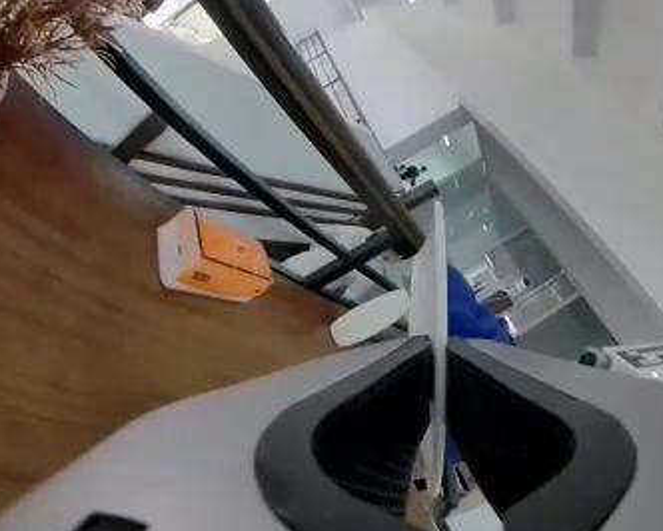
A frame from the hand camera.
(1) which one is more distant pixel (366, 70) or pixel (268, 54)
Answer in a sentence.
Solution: Comparing how far pixel (366, 70) and pixel (268, 54) are from the camera, the farther is pixel (366, 70).
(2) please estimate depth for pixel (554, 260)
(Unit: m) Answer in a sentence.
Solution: The distance between the camera and pixel (554, 260) comes out to 3.47 metres.
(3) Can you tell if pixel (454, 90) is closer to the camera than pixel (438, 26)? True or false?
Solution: True
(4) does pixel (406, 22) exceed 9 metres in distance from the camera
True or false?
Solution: False
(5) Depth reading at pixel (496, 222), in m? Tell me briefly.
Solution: Pixel (496, 222) sits 4.15 metres from the camera.
